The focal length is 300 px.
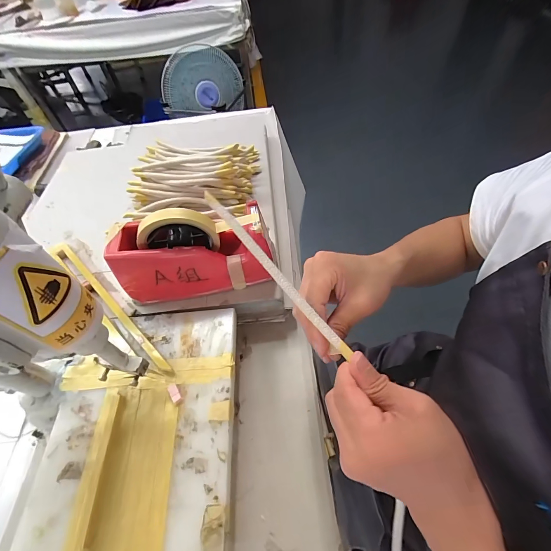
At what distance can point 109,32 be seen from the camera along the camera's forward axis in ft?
4.72

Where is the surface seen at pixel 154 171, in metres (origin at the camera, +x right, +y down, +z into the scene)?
(-0.203, -0.175, 0.513)

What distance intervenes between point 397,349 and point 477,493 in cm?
39.0

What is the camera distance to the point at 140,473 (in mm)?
302

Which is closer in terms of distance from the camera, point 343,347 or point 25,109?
point 343,347

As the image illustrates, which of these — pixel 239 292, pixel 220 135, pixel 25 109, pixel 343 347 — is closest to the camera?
pixel 343 347

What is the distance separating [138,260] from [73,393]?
173mm

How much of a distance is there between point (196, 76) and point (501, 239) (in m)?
1.58

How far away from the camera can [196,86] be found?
145.0 cm

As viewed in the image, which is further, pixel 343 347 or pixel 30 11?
pixel 30 11

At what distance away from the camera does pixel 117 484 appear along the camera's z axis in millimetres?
296

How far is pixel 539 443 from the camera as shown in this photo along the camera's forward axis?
0.22m

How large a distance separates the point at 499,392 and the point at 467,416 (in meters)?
0.05

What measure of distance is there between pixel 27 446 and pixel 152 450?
0.669 ft

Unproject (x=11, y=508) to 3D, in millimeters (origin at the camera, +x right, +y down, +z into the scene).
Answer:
(-303, 268, 351)

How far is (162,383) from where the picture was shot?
35.4cm

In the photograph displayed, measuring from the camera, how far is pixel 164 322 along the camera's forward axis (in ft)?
1.33

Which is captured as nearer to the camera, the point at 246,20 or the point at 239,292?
the point at 239,292

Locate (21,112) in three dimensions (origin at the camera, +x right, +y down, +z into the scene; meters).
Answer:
(-1.347, -0.861, 1.620)

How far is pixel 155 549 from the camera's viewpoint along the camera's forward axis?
270 millimetres

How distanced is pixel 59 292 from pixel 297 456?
305mm

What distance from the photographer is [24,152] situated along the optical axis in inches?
27.45

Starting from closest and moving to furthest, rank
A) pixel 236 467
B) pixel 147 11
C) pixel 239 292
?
pixel 236 467, pixel 239 292, pixel 147 11
